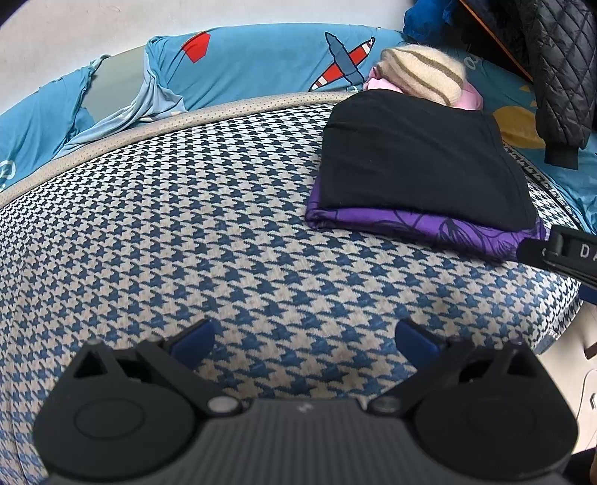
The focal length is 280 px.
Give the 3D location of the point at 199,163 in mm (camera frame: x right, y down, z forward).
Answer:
(-147, -131, 356)

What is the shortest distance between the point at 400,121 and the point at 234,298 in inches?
10.96

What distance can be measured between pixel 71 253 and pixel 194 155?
225 millimetres

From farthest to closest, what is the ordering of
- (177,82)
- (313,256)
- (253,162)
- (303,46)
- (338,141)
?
(303,46) > (177,82) > (253,162) > (338,141) > (313,256)

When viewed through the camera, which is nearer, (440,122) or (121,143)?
(440,122)

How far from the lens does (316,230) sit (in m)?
0.288

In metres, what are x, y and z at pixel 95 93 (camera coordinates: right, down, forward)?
(-0.393, -0.307, 0.340)

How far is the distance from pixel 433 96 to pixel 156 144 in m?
0.491

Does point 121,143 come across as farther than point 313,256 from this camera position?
Yes

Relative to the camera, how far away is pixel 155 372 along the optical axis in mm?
72

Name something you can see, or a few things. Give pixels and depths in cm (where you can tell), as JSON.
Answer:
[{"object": "folded black garment", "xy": [417, 160], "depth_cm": 26.9}, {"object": "black quilted jacket", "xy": [560, 67]}, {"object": "blue airplane-print sheet", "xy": [261, 63], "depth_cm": 44.4}, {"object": "pink garment", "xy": [470, 97], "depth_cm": 43.6}, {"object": "folded purple patterned garment", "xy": [428, 227], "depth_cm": 24.5}, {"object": "houndstooth cushion", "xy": [186, 231], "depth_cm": 28.6}]

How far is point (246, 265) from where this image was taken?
0.258 meters

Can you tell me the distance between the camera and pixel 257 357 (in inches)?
7.94

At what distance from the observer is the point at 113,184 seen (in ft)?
1.079

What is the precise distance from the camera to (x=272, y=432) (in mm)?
50

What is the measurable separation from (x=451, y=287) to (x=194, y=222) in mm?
281

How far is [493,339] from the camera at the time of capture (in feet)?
0.713

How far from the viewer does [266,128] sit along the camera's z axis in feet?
1.380
